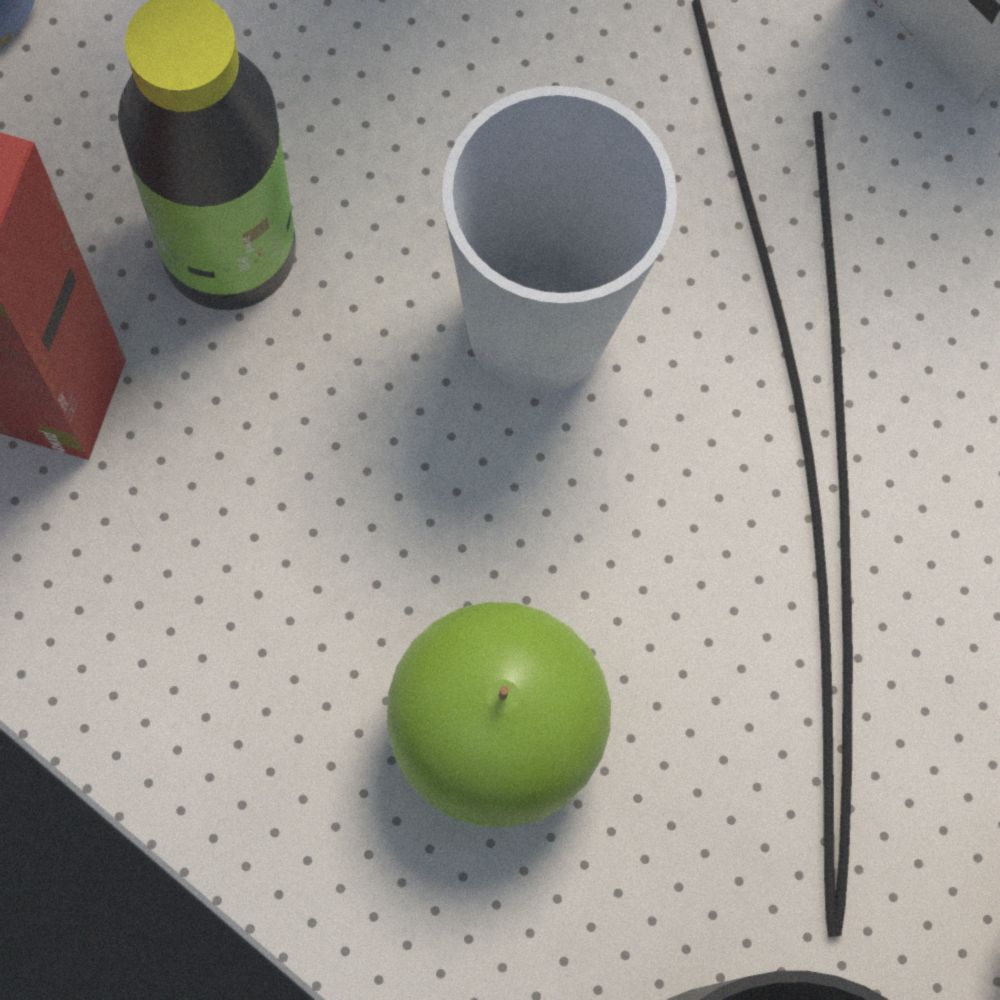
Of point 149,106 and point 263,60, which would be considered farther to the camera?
point 263,60

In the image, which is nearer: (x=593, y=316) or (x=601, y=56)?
(x=593, y=316)

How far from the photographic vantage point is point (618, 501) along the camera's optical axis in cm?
67.4

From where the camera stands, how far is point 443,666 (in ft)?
1.96

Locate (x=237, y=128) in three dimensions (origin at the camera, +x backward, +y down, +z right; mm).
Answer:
(-578, -107, -75)

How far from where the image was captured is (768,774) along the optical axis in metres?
0.65

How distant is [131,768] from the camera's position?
0.65 metres

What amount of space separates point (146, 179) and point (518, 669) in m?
0.18

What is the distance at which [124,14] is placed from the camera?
0.71 metres

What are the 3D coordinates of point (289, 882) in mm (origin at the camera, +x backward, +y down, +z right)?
(-637, 121, -67)

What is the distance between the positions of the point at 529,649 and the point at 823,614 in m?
0.12

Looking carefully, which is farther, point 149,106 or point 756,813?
point 756,813

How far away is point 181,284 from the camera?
2.220 feet

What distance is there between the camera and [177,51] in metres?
0.55

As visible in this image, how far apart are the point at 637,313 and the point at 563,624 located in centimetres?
13.1

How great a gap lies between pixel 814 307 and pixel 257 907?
27.6 cm

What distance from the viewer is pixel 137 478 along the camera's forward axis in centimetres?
67.0
